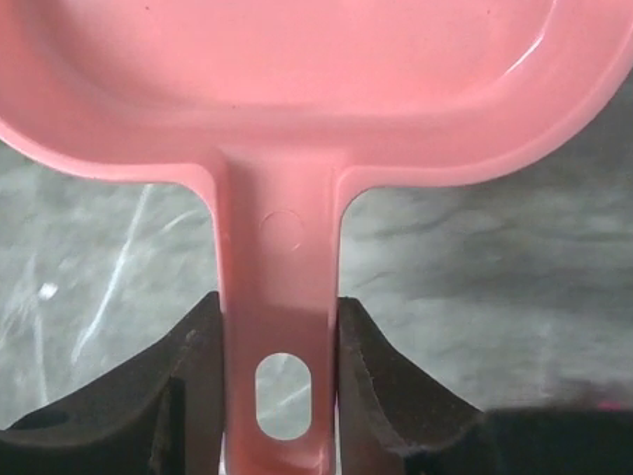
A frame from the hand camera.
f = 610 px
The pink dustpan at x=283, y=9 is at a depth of 130 millimetres.
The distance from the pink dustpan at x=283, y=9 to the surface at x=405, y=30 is 27 millimetres.
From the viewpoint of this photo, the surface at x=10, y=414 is 276 millimetres away.
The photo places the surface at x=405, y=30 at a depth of 130 millimetres.
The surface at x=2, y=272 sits 261 millimetres from the camera.
